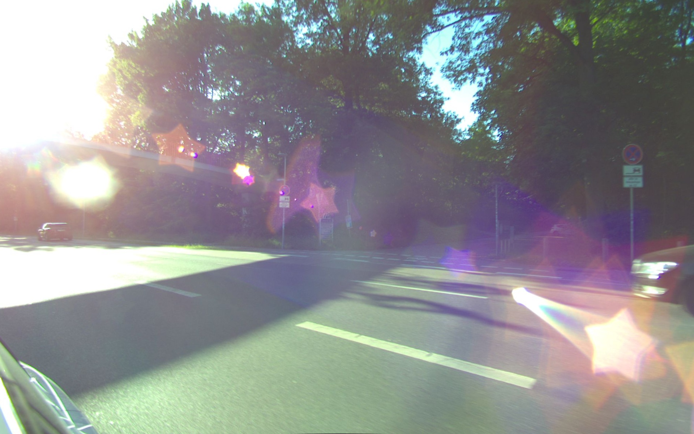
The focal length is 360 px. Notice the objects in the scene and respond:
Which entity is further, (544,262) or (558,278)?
(544,262)

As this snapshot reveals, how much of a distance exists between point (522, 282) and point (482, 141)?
52.6m

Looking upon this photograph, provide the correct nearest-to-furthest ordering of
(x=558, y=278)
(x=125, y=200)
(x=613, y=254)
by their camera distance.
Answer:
(x=558, y=278) → (x=613, y=254) → (x=125, y=200)

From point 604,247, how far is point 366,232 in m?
16.4

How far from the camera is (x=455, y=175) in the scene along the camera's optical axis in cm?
4383

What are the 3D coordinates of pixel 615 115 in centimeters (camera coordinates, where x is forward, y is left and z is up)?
(1136, -863, 306)

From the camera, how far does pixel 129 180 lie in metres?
44.0

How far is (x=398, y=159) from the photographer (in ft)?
105

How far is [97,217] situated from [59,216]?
577 inches

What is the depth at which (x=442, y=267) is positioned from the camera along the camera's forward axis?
10.6 metres

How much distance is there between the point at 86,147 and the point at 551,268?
22457 mm

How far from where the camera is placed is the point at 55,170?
55.4 m

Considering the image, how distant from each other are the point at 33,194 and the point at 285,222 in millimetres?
50900

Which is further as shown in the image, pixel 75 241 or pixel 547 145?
pixel 75 241

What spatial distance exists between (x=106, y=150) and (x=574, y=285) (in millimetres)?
22657

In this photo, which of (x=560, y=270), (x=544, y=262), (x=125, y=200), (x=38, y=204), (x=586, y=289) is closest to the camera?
(x=586, y=289)

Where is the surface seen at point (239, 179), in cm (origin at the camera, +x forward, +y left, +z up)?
(2809, 798, 272)

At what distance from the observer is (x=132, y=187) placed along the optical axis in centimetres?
4328

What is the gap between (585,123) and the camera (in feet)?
46.0

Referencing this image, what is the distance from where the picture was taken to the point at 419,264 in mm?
11800

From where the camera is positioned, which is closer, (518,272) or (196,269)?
(518,272)

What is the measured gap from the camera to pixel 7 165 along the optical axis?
210ft

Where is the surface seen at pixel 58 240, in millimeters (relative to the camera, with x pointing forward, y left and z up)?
(29393, 23070, -1971)
